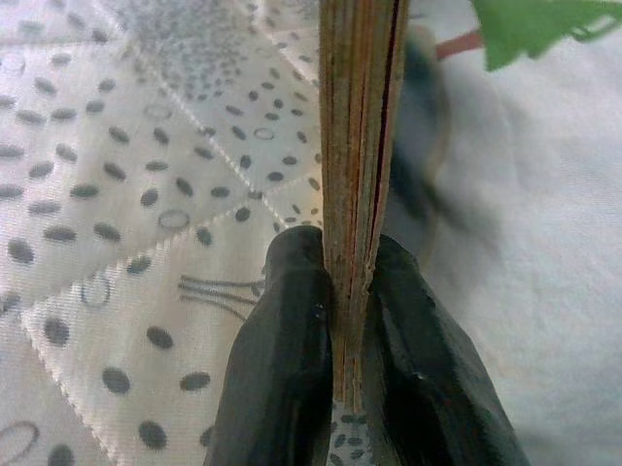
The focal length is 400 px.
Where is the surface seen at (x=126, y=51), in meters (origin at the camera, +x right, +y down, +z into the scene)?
(-0.083, -0.081, 0.177)

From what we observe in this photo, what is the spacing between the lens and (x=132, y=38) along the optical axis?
0.602 feet

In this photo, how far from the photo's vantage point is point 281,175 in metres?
0.168

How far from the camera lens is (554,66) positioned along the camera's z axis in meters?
0.105

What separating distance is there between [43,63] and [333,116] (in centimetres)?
15.1

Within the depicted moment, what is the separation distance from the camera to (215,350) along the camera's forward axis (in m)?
0.116

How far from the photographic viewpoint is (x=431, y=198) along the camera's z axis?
135 mm

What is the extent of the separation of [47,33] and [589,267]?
21.0 cm

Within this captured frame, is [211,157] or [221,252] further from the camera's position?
[211,157]

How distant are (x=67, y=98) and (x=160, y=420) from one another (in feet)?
0.403

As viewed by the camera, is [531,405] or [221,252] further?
[221,252]

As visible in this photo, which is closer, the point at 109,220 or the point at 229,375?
the point at 229,375

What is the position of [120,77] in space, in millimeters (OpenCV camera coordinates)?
(-81, -65, 166)

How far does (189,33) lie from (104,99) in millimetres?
70

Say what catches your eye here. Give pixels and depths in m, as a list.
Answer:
- pages (359,146): 0.063 m

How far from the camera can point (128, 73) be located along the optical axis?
0.558 ft

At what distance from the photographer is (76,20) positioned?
17.6 cm

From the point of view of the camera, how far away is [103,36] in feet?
0.580
